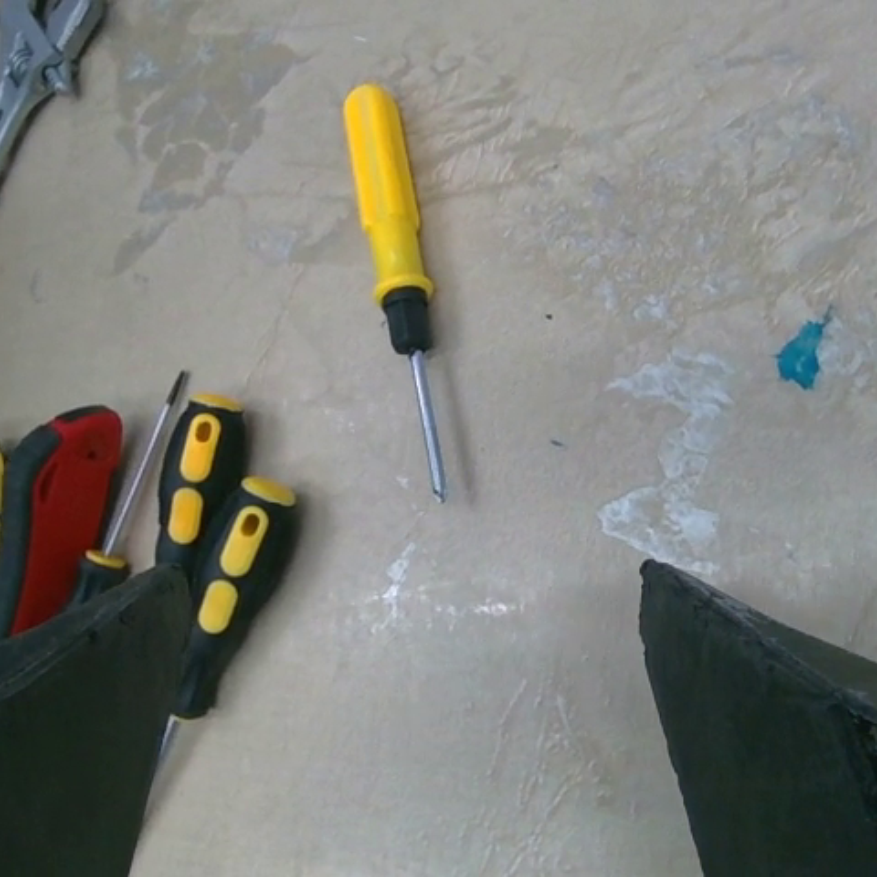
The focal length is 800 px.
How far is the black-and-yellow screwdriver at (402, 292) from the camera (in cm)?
25.3
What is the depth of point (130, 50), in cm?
35.9
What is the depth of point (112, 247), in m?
0.339
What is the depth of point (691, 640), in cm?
11.9
